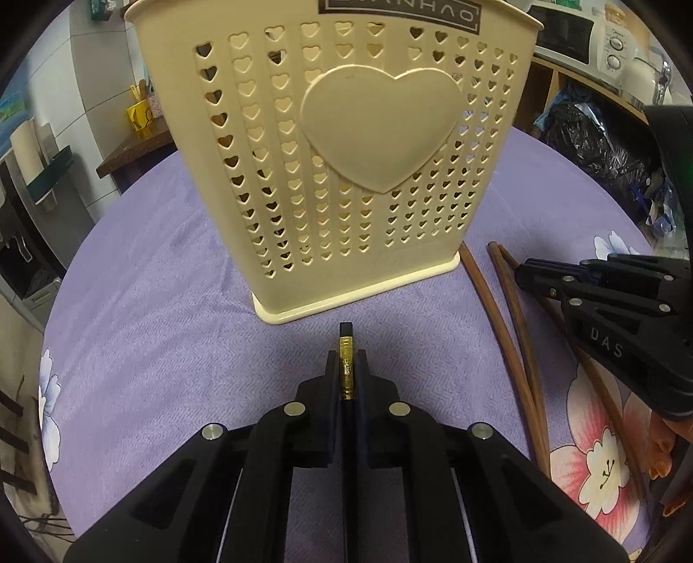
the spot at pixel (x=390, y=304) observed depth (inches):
5.9
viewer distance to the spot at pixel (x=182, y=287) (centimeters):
15.7
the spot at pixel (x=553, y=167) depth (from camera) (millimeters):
273
